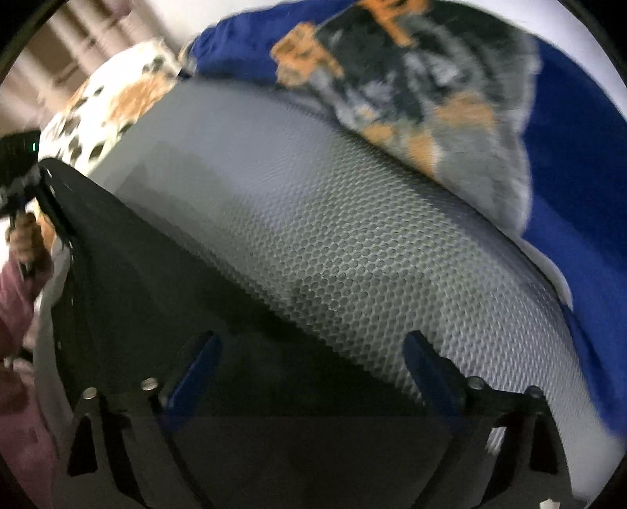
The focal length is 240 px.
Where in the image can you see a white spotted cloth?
(106,110)

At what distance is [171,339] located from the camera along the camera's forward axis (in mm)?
153

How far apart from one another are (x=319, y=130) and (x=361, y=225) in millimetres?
102

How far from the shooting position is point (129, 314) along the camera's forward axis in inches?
6.38

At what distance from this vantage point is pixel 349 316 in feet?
0.445

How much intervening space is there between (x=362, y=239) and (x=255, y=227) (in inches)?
3.03

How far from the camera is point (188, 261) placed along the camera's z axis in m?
0.176

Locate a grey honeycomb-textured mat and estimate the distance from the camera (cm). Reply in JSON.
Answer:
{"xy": [333, 219], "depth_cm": 15.7}

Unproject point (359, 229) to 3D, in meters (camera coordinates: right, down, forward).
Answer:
(0.030, -0.023, 0.150)

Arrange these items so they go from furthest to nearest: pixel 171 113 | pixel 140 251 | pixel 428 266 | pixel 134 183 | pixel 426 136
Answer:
1. pixel 171 113
2. pixel 134 183
3. pixel 140 251
4. pixel 428 266
5. pixel 426 136

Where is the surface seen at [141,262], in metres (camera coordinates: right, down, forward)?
(-0.155, -0.002, 0.180)

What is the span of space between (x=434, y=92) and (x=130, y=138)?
1.683 feet

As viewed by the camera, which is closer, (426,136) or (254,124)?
(426,136)

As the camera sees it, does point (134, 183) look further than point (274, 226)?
Yes

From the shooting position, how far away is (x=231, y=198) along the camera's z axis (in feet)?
0.610

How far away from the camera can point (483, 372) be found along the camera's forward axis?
10.5cm

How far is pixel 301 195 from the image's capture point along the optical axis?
16.9cm

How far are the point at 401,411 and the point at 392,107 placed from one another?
17.9cm

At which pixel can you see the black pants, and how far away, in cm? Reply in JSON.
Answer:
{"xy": [129, 274], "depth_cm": 17.5}

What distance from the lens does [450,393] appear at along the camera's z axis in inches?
2.60
